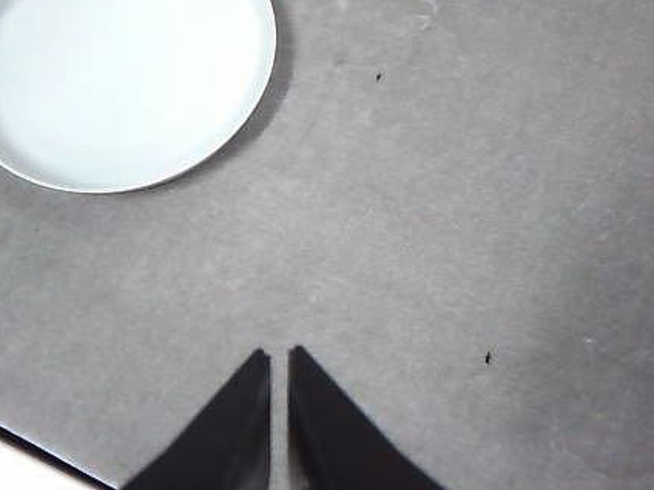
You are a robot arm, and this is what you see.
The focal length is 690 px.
**From the camera, how far is the surface at [623, 80]?
A. 39.5 centimetres
B. 77.0 centimetres
C. 150.1 centimetres
D. 20.2 centimetres**
A

**What's the camera's distance to the surface at [357, 116]?
A. 38.9 centimetres
B. 71.3 centimetres**
A

**How far is it from the surface at [623, 80] over to the surface at [588, 322]?
A. 14.1 centimetres
B. 7.7 centimetres**
A

**Give me the direct distance from the surface at [577, 262] to the surface at [236, 145].
A. 6.8 centimetres
B. 11.3 centimetres
C. 31.2 centimetres
D. 18.8 centimetres**
D

**Guess how far the surface at [577, 262] is from the lens.
A. 8.4 centimetres
B. 74.8 centimetres
C. 36.1 centimetres
D. 17.4 centimetres**
C

